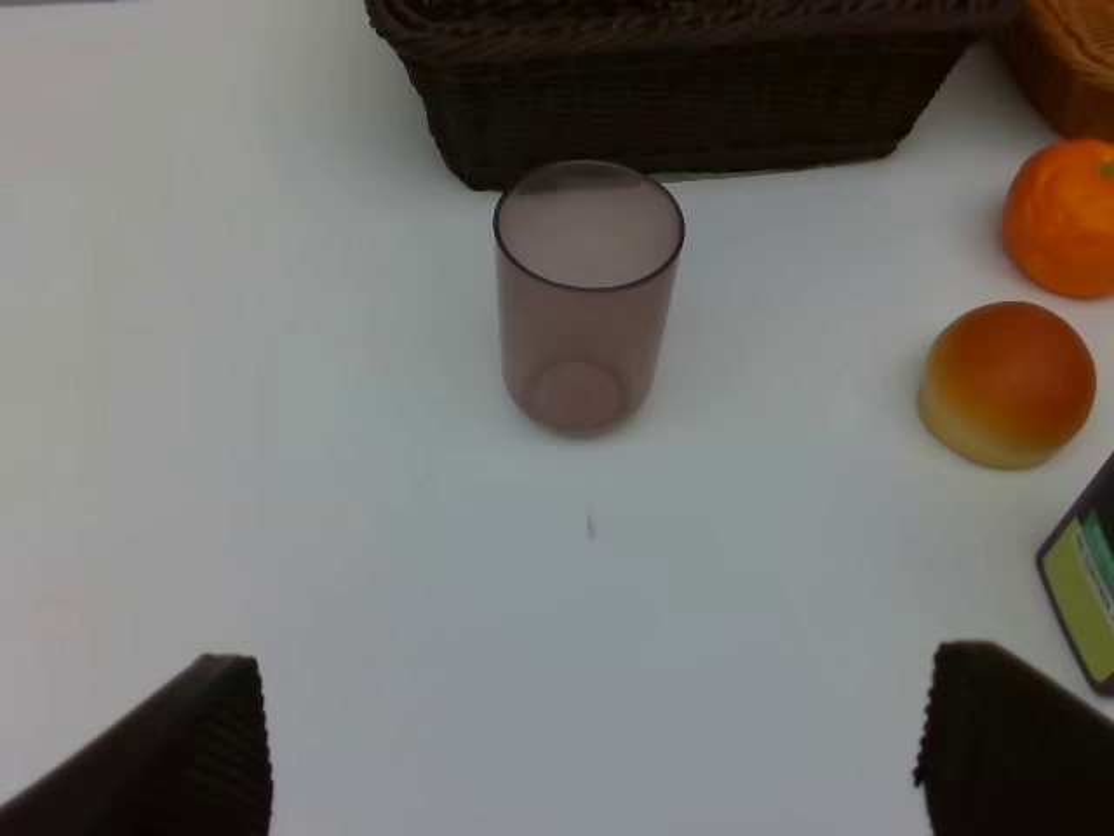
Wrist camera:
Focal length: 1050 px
measured distance the cup at pixel (589,234) to the orange at pixel (1057,225) (cm) = 22.2
the cup at pixel (589,234) actual length (cm) = 10.6
the cup at pixel (589,234) width estimate (cm) = 6.1
